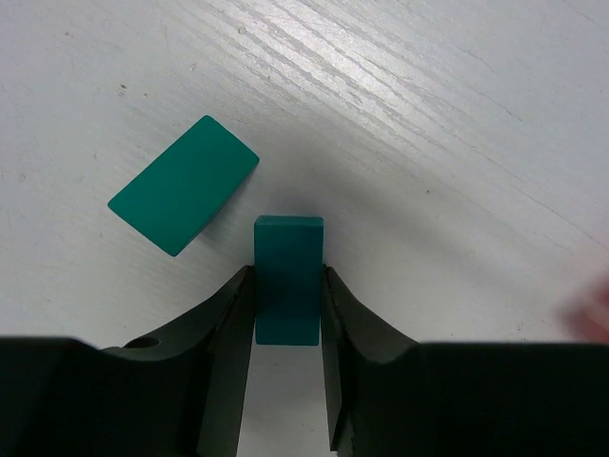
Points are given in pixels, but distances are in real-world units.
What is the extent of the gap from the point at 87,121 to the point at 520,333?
19.2 centimetres

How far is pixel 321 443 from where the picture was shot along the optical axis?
0.174 metres

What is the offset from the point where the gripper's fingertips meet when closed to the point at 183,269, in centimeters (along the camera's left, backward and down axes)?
(4.3, -0.1, -0.2)

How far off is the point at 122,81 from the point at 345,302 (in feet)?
0.357

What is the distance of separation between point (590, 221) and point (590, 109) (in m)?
0.042

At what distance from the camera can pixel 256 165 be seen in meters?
0.138

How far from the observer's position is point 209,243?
0.484 feet

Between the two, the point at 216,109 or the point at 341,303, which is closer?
the point at 341,303

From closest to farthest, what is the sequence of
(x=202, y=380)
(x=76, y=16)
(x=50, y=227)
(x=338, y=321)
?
(x=202, y=380) → (x=338, y=321) → (x=76, y=16) → (x=50, y=227)

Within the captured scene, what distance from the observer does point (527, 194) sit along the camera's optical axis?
140 mm

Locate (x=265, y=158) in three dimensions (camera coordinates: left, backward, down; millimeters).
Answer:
(15, -138, -28)

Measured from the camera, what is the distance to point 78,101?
0.133 metres

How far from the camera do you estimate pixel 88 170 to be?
140 millimetres

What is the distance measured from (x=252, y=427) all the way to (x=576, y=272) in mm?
155

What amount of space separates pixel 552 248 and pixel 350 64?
106mm

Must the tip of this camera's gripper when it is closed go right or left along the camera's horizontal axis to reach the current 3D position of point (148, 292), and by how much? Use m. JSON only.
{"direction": "left", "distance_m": 0.058}

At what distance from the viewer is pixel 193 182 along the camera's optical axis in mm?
123

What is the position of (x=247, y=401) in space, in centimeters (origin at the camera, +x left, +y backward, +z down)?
(2.6, -16.8, 7.6)

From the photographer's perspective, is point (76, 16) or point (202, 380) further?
point (76, 16)

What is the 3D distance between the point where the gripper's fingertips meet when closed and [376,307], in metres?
0.039

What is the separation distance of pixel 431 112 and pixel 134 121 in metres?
0.107

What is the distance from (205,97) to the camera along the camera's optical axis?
0.132m

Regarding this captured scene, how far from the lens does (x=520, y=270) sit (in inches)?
5.86

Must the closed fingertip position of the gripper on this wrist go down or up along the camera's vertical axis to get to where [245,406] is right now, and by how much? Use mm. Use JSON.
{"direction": "down", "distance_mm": 62}

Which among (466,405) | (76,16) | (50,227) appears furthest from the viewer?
(50,227)

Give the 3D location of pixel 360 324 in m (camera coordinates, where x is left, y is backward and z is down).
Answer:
(-0.013, -0.089, 0.021)

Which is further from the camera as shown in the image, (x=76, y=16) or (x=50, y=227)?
(x=50, y=227)
